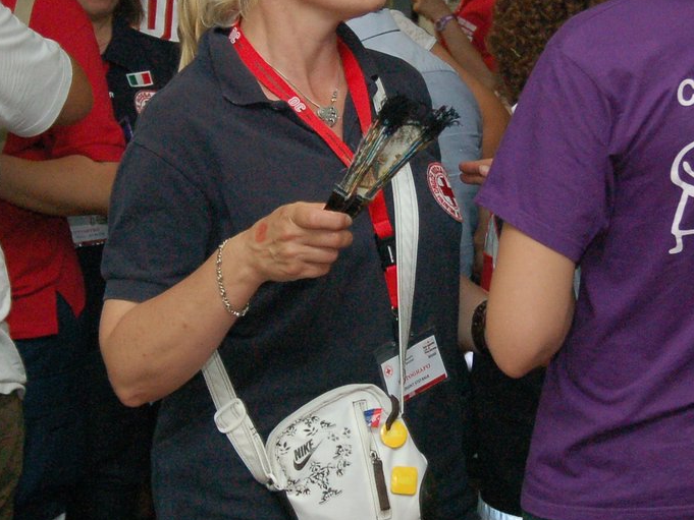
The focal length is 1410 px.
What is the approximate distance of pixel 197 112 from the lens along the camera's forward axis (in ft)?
5.47

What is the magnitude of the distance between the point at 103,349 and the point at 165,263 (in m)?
0.14

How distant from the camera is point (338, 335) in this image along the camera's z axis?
67.3 inches

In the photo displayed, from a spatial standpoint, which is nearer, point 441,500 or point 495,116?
point 441,500

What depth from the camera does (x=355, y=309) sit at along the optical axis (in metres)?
1.71

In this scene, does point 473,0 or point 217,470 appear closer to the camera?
point 217,470

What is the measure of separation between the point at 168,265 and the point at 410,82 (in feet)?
1.63

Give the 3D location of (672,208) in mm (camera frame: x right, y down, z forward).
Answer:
(354, -56, 1525)

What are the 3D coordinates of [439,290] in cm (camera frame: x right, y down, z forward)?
(12, 4, 181)

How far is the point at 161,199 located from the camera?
5.36ft

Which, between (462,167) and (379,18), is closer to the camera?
(462,167)

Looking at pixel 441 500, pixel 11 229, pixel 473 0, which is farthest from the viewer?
pixel 473 0

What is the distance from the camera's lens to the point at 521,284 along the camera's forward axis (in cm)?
154

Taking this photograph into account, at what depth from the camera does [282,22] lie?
5.88ft

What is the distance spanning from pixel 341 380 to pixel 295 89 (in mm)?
375

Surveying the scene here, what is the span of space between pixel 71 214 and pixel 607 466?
48.9 inches

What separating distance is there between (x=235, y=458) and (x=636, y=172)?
0.58 metres

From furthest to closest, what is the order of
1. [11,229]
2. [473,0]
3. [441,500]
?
[473,0], [11,229], [441,500]

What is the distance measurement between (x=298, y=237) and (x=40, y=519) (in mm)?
1474

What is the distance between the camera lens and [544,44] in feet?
7.71

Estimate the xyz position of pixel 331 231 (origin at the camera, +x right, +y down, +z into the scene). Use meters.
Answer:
(-0.02, -0.03, 1.45)

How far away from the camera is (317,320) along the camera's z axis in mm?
1701

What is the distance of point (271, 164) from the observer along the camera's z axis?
5.52ft
